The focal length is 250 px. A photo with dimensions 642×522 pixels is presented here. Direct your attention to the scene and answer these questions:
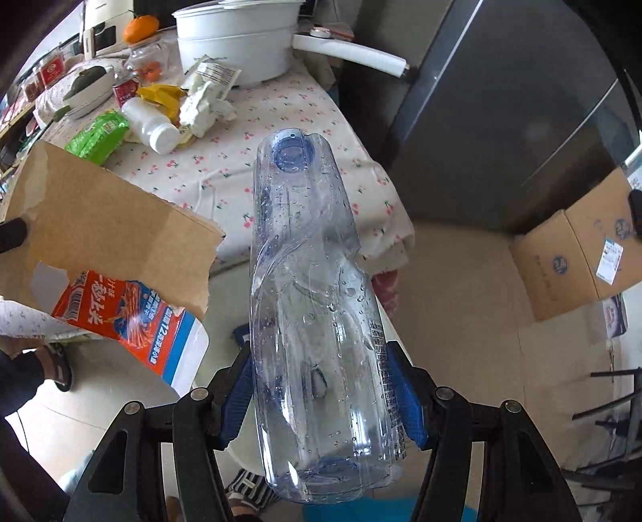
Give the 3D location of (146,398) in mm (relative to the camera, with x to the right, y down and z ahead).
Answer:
(-376, 248, 386)

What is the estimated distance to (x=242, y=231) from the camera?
22.0cm

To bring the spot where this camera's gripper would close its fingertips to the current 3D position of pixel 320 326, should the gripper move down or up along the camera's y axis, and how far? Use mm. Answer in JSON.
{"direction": "up", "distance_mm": 20}

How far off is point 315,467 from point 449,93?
1.513 ft

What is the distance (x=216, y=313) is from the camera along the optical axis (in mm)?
303

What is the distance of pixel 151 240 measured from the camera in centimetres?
14.6

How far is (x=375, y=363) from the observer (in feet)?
0.279

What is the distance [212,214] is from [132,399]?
1.549 feet

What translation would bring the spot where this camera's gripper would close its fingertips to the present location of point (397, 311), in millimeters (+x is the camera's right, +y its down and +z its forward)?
(175, 33, 432)

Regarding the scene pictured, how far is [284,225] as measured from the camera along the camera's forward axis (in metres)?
0.114

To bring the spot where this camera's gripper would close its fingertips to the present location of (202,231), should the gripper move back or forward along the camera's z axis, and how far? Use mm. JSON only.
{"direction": "forward", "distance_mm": 23}

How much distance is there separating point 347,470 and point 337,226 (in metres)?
0.102

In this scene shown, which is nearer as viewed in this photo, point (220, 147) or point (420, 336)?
point (220, 147)

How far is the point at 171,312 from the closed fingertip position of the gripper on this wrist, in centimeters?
10.8

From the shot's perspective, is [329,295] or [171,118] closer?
[329,295]

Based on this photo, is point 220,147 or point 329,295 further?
point 220,147

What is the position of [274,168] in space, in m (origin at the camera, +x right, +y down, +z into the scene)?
(-0.028, -0.067, 0.133)

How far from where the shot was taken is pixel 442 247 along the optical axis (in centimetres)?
65.7

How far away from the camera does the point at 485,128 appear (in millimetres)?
324

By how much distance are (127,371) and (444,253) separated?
87.3 cm

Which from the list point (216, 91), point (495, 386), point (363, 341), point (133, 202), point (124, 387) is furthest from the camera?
point (495, 386)

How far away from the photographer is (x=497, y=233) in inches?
29.58

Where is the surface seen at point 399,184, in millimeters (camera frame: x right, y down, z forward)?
(167, -212, 488)

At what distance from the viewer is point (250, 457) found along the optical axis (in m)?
0.199

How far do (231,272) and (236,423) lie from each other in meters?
0.196

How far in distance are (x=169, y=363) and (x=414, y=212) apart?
0.618 meters

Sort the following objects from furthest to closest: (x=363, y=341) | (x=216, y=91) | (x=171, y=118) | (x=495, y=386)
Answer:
1. (x=495, y=386)
2. (x=171, y=118)
3. (x=216, y=91)
4. (x=363, y=341)
